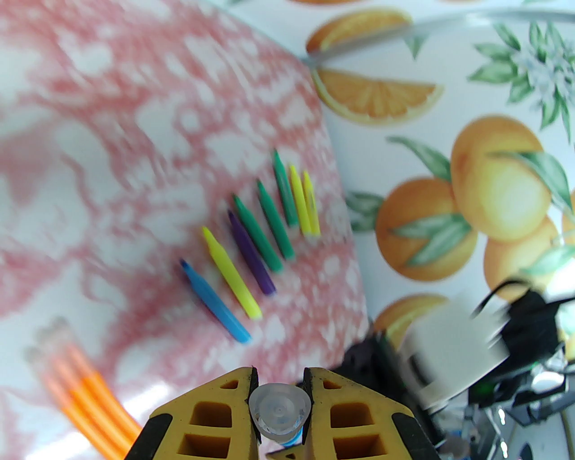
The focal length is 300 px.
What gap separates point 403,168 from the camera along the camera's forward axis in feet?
2.256

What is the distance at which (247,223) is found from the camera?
35.4 centimetres

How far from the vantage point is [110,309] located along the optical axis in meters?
0.197

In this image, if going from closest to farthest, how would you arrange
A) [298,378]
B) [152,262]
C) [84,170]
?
[84,170] < [152,262] < [298,378]

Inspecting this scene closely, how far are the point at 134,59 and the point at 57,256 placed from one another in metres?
0.207

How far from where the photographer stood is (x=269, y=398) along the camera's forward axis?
0.216 feet

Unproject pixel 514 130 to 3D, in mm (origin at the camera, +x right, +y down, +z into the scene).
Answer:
(569, -246, 526)

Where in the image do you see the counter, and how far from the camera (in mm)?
(90, 157), 199 mm

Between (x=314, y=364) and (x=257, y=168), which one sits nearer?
(x=257, y=168)

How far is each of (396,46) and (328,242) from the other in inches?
21.06

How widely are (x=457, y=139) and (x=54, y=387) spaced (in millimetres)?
814

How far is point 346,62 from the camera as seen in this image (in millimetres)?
692

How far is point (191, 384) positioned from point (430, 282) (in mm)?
654

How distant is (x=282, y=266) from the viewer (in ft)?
1.398

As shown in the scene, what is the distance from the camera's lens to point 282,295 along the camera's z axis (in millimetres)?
410

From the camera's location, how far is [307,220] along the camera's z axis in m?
0.484

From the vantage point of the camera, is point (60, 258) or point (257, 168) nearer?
point (60, 258)

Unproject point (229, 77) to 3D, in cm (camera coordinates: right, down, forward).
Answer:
(-7.1, -21.8, 38.6)
